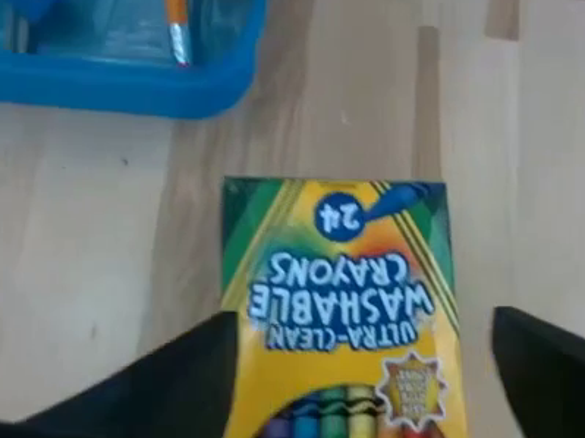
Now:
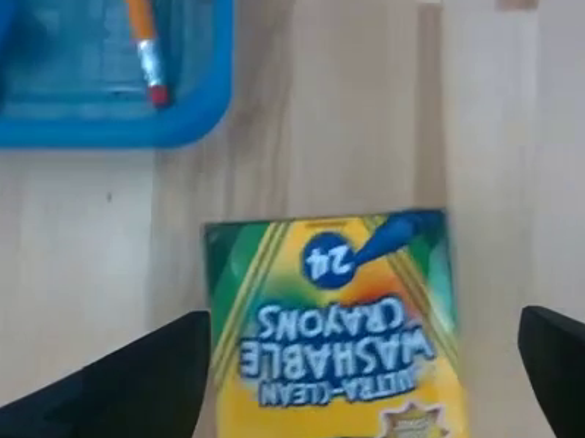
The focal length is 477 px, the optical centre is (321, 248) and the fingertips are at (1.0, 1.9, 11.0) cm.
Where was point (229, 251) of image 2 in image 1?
[246, 201]
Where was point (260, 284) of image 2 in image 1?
[274, 233]
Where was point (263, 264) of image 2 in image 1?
[278, 215]
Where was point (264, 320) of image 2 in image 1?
[276, 265]
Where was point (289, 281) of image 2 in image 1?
[302, 232]
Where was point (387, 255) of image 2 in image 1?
[393, 215]
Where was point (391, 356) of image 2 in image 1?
[395, 308]
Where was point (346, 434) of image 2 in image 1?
[349, 381]
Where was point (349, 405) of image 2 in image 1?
[353, 352]
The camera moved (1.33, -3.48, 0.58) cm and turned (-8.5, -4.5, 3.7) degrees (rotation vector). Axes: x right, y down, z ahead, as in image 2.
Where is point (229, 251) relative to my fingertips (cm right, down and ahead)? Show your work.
Match in image 1: (246, 201)
Lens distortion: small
Corrected for the turn = (246, 201) rotated by (8.5, 4.5, -3.7) degrees = (277, 133)
Shift in y = 133 − 251 = -118 px
Pixels from centre = 133 − 248 = -115 px
Depth = (focal length × move down − pixels from centre × move ahead) / shift = (477 × (-3.48) − (-115) × 0.58) / (-118) = (-1659.96 − (-66.7)) / (-118) = -1593.26 / (-118) = 13.5 cm
Right of the camera = (x − centre x) × depth / focal length = (229 − 321) × 13.5 / 477 = -2.6 cm
Down from the camera = (y − centre y) × depth / focal length = (251 − 248) × 13.5 / 477 = 0.1 cm
Offset = (right, down, depth) − fingertips = (-2.6, 0.1, 13.5) − (1.0, 1.9, 11.0) = (-3.6, -1.8, 2.5) cm
Between the fingers? no
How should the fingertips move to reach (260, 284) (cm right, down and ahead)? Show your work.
Match in image 1: (274, 233)
Lens distortion: small
Corrected for the turn = (274, 233) rotated by (8.5, 4.5, -3.7) degrees = (308, 163)
Shift in y = 163 − 284 = -121 px
Pixels from centre = 163 − 248 = -85 px
Depth = (focal length × move down − pixels from centre × move ahead) / shift = (477 × (-3.48) − (-85) × 0.58) / (-121) = (-1659.96 − (-49.3)) / (-121) = -1610.66 / (-121) = 13.3 cm
Right of the camera = (x − centre x) × depth / focal length = (260 − 321) × 13.3 / 477 = -1.7 cm
Down from the camera = (y − centre y) × depth / focal length = (284 − 248) × 13.3 / 477 = 1.0 cm
Offset = (right, down, depth) − fingertips = (-1.7, 1.0, 13.3) − (1.0, 1.9, 11.0) = (-2.7, -0.9, 2.3) cm
Between the fingers? no
